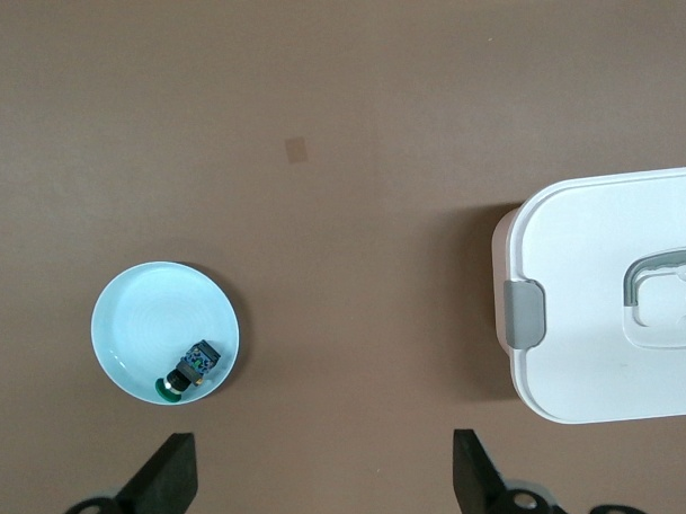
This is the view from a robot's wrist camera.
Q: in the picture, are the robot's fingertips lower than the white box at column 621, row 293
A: yes
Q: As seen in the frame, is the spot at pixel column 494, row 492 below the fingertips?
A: yes
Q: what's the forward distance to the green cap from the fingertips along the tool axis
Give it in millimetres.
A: 370 mm
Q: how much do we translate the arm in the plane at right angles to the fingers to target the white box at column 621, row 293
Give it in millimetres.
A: 256 mm right, 25 mm up
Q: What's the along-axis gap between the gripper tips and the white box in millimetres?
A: 240 mm
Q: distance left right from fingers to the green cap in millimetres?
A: 225 mm left
